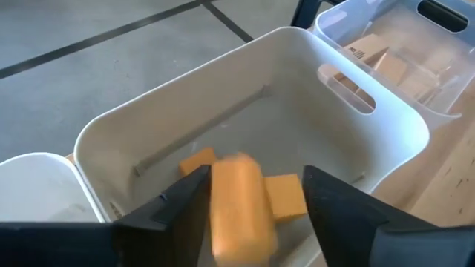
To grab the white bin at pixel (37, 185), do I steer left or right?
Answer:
left
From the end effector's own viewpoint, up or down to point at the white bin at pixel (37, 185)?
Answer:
down
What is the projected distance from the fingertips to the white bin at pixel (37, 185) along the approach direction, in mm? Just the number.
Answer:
22
